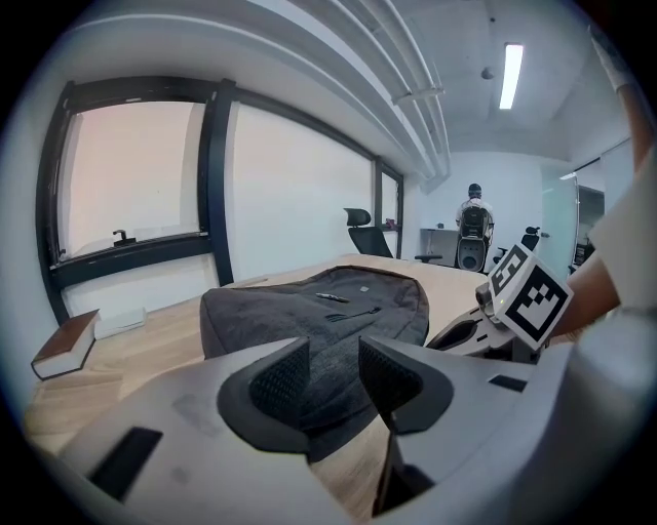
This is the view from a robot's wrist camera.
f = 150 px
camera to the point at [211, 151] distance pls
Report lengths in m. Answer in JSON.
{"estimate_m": 0.5}
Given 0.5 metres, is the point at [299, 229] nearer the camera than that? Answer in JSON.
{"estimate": false}
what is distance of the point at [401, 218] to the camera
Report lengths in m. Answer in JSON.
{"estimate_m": 2.4}
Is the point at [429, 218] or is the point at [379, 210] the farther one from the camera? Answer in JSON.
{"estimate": "point at [429, 218]"}
